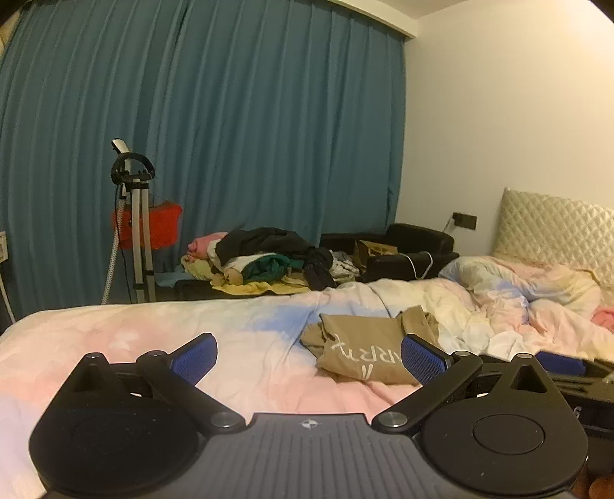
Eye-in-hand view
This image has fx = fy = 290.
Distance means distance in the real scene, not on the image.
I'm wondering how far pixel (495, 200) is from pixel (428, 124). Tell me briefly.
Answer: About 0.78 m.
Which has the larger depth value, pixel (390, 353) or pixel (428, 124)? Answer in a sentence.
Answer: I think pixel (428, 124).
Is pixel (202, 31) nearer than 2 m to the camera or not?
Answer: yes
